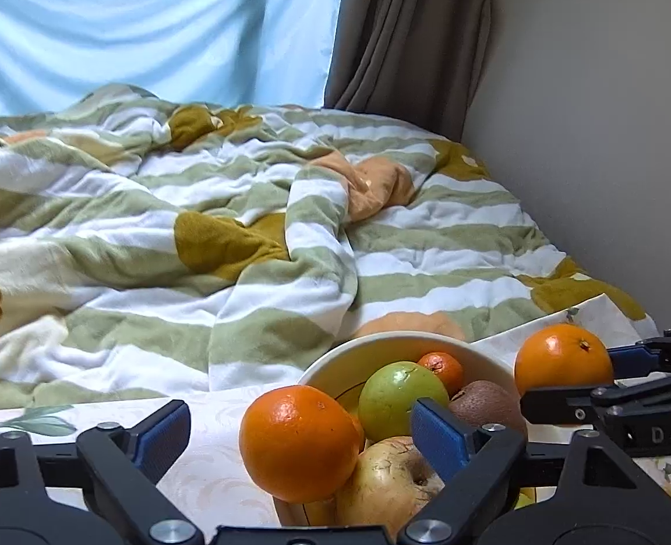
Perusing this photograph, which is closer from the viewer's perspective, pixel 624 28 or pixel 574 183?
pixel 624 28

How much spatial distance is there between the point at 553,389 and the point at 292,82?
1.348m

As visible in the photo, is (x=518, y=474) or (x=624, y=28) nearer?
(x=518, y=474)

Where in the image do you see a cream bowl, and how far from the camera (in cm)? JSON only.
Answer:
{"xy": [377, 347], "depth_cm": 27.6}

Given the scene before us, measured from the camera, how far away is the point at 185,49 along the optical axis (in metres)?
1.112

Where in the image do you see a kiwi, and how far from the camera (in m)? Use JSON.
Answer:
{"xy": [485, 405], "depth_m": 0.240}

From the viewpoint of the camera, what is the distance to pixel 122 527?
6.1 centimetres

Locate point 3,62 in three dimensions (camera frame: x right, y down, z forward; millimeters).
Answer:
(-942, -647, 879)

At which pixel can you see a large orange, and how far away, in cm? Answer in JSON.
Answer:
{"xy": [564, 361], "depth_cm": 18.7}

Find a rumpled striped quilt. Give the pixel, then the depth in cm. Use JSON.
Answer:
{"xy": [127, 227], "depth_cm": 57.0}

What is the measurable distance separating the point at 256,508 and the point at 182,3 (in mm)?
1274

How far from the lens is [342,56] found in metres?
1.191

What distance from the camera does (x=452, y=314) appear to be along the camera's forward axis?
574 mm

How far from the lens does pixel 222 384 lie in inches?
16.73

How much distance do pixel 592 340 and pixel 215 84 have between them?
1297mm

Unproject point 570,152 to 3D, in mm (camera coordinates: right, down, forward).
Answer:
(578, -301, 928)

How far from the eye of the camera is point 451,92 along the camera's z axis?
1.251 meters

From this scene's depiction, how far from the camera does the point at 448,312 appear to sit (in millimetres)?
578

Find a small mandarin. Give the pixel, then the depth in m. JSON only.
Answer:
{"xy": [442, 368], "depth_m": 0.265}

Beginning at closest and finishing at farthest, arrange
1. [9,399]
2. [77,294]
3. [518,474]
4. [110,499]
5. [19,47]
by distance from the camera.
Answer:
[110,499], [518,474], [9,399], [77,294], [19,47]

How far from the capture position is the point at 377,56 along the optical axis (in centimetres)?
115.5

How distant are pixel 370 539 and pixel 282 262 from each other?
50.0cm

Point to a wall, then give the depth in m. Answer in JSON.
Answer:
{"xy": [639, 105], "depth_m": 0.711}
